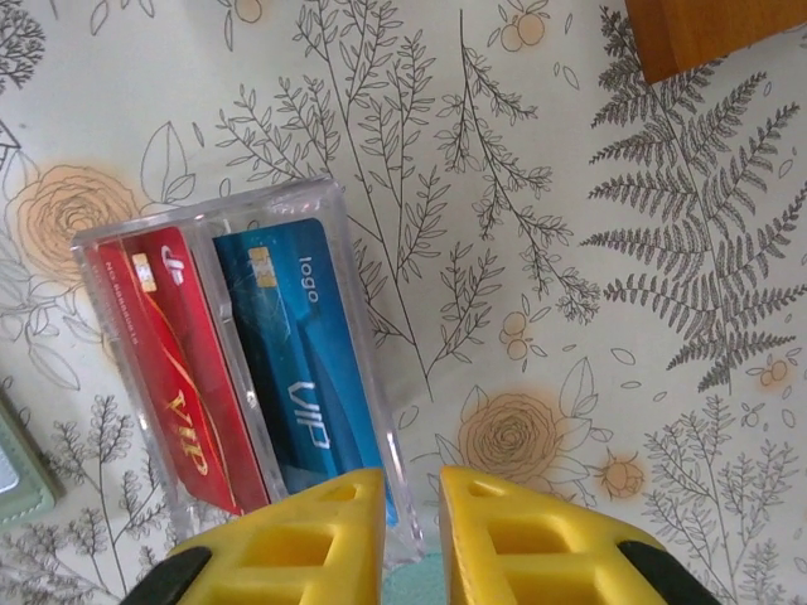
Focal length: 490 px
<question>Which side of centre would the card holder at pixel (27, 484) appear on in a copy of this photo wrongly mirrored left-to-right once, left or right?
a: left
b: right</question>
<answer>b</answer>
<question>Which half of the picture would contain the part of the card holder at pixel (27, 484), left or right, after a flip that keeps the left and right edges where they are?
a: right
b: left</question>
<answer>b</answer>
